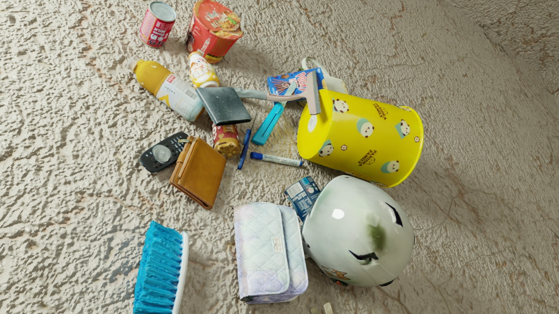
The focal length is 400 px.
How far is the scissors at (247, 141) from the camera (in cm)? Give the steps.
Edges: (256, 112), (240, 169)
Real size parallel to the image plane ≈ 13.6 cm
Size in the image = √((256 − 240)² + (169 − 112)²) = 59 px
Distance = focal length × real size / size in the image = 400 × 13.6 / 59 = 92.2 cm
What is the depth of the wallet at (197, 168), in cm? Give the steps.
Edges: (209, 144), (189, 197)
Real size parallel to the image plane ≈ 11.5 cm
Size in the image = √((209 − 189)² + (197 − 144)²) = 57 px
Distance = focal length × real size / size in the image = 400 × 11.5 / 57 = 80.7 cm
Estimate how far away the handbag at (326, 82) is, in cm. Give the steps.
Edges: (302, 59), (348, 93)
Real size parallel to the image plane ≈ 17.4 cm
Size in the image = √((348 − 302)² + (93 − 59)²) = 57 px
Distance = focal length × real size / size in the image = 400 × 17.4 / 57 = 122.1 cm
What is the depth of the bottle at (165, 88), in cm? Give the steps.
Edges: (129, 60), (202, 113)
Real size parallel to the image plane ≈ 20.0 cm
Size in the image = √((202 − 129)² + (113 − 60)²) = 90 px
Distance = focal length × real size / size in the image = 400 × 20.0 / 90 = 88.9 cm
